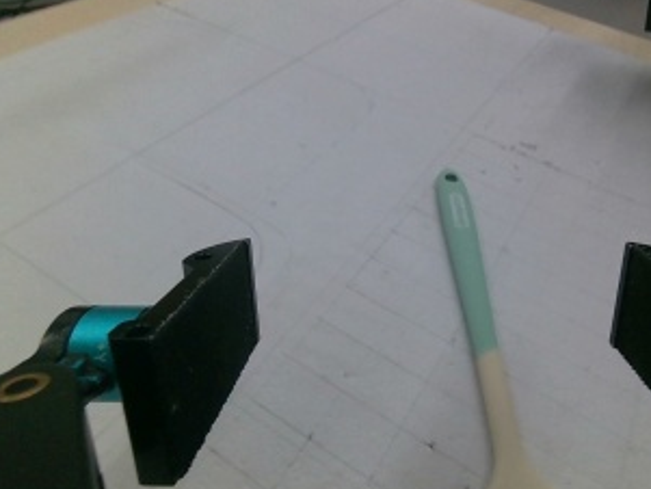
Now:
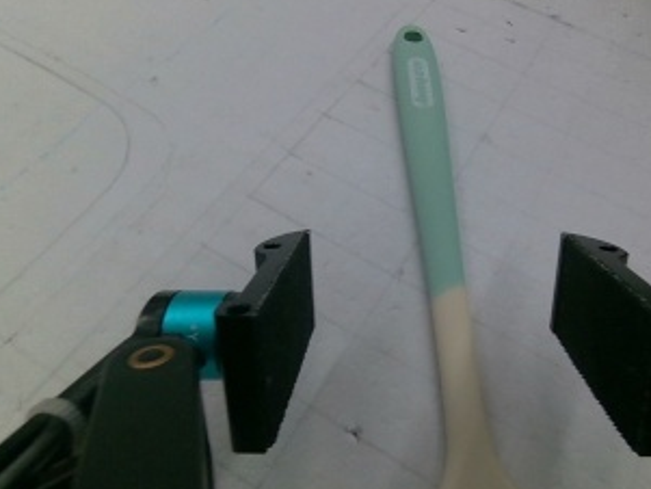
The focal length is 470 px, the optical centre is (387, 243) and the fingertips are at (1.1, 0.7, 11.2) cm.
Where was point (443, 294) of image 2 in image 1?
[484, 354]
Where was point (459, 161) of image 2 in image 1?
[488, 265]
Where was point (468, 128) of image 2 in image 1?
[492, 242]
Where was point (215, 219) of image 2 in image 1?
[325, 301]
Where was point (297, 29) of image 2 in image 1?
[367, 169]
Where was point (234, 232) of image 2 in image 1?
[339, 311]
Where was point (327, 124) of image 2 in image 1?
[395, 237]
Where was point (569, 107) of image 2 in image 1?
[562, 228]
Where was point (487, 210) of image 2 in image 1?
[509, 300]
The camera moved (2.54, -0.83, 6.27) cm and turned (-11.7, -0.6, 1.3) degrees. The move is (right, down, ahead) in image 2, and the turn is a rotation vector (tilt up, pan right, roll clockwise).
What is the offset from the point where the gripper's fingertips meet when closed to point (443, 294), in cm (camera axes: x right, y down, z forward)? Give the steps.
Match in image 1: (484, 354)
Lens distortion: small
Without the rotation = (484, 354) rotated by (11.7, 0.6, -1.3) degrees = (488, 254)
Parallax in x = 488 - 443 = 45 px
Pixels from centre = 488 - 387 = 101 px
Depth = (focal length * move right - pixels from centre * move ahead) / parallax = (470 * 2.54 - 101 * 6.27) / 45 = (1193.8 - 633.27) / 45 = 560.53 / 45 = 12.5 cm
Right of the camera = (x - centre x) * depth / focal length = (443 - 387) * 12.5 / 470 = 1.5 cm
Down from the camera = (y - centre y) * depth / focal length = (294 - 243) * 12.5 / 470 = 1.4 cm
Offset = (right, down, depth) - fingertips = (1.5, 1.4, 12.5) - (1.1, 0.7, 11.2) = (0.4, 0.7, 1.3) cm
Is that point where the fingertips would close? maybe
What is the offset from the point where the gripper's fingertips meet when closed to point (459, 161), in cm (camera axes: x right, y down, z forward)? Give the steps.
Match in image 1: (488, 265)
Lens distortion: small
Without the rotation = (488, 265) rotated by (11.7, 0.6, -1.3) degrees = (494, 166)
Parallax in x = 494 - 459 = 35 px
Pixels from centre = 494 - 387 = 107 px
Depth = (focal length * move right - pixels from centre * move ahead) / parallax = (470 * 2.54 - 107 * 6.27) / 35 = (1193.8 - 670.89) / 35 = 522.91 / 35 = 14.9 cm
Right of the camera = (x - centre x) * depth / focal length = (459 - 387) * 14.9 / 470 = 2.3 cm
Down from the camera = (y - centre y) * depth / focal length = (161 - 243) * 14.9 / 470 = -2.6 cm
Offset = (right, down, depth) - fingertips = (2.3, -2.6, 14.9) - (1.1, 0.7, 11.2) = (1.2, -3.3, 3.7) cm
Is that point where the fingertips would close? no
